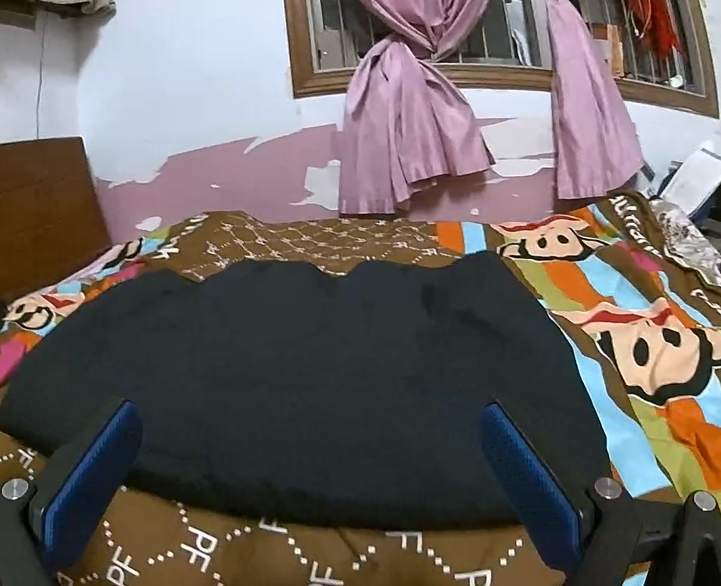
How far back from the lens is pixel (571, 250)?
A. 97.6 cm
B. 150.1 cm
A
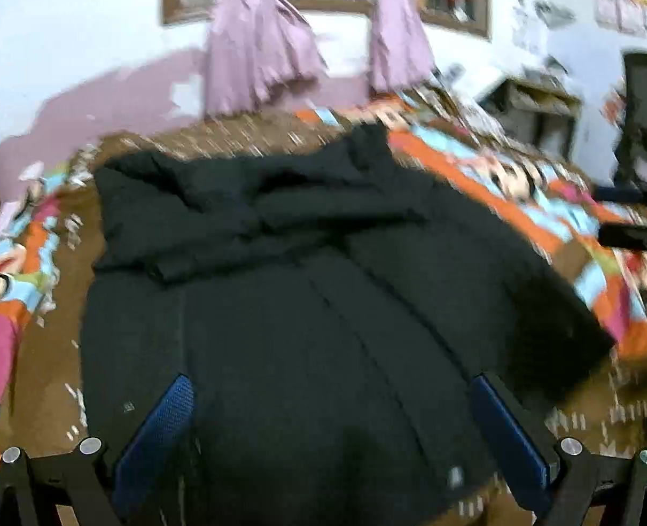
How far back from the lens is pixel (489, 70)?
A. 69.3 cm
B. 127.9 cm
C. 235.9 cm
B
